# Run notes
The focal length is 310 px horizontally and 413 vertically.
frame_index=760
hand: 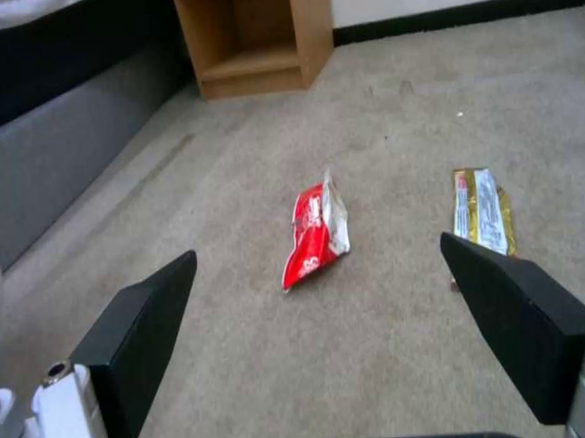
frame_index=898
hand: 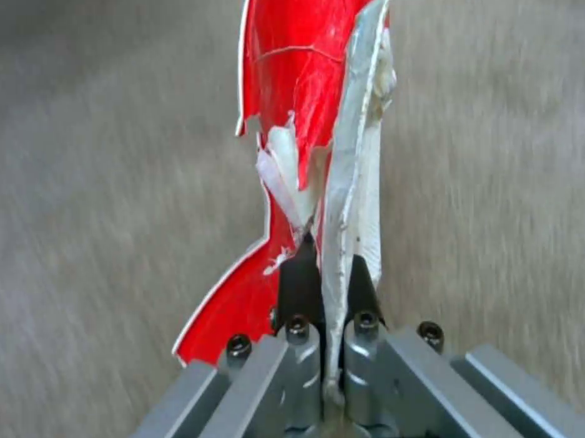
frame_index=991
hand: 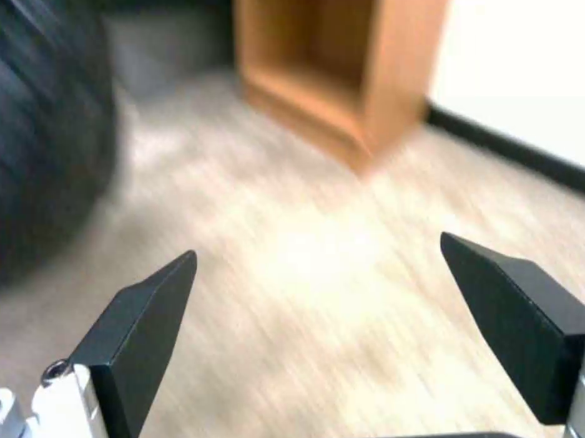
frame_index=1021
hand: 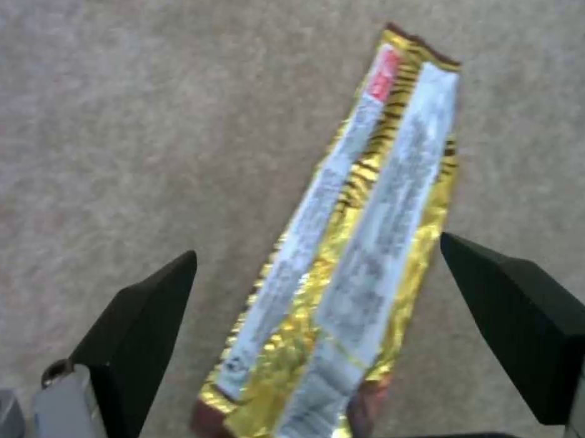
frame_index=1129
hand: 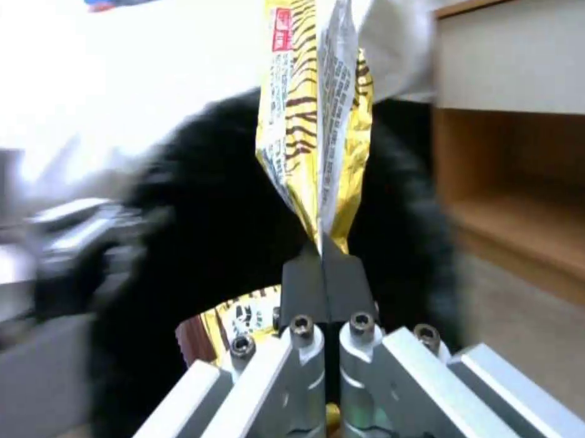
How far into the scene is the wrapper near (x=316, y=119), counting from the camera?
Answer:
Approx. 0.133 m.
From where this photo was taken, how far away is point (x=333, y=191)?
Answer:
Approx. 0.133 m.
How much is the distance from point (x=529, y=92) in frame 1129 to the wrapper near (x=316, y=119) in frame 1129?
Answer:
Approx. 0.594 m.
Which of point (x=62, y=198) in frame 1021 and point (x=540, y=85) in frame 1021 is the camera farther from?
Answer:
Point (x=540, y=85) in frame 1021.
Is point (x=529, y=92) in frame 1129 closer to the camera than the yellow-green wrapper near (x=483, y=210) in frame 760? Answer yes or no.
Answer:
No.
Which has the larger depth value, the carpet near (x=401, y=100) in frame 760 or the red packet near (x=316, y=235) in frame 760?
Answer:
The carpet.
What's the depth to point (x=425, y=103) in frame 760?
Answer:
Approx. 0.688 m.
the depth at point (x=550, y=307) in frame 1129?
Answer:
Approx. 0.576 m.
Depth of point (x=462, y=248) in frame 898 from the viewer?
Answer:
Approx. 0.183 m.
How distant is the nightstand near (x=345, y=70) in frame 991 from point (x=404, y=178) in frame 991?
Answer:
Approx. 0.349 m.
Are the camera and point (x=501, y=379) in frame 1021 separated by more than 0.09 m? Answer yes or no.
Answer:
Yes.
